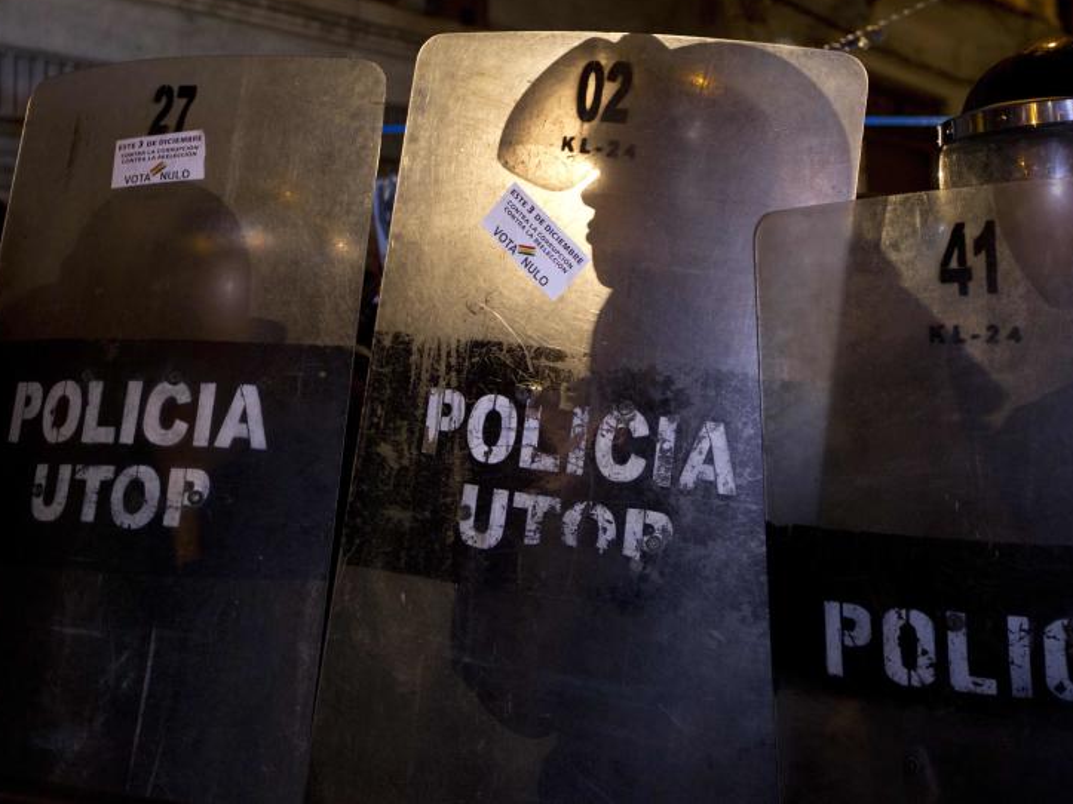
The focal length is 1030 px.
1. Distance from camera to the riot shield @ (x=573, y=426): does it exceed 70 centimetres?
Yep.
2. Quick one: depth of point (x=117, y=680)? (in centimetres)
I'd estimate 116.1 centimetres.
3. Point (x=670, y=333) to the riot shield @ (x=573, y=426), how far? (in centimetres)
Around 15.0 centimetres.
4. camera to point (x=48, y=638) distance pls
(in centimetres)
About 118.7 centimetres from the camera.
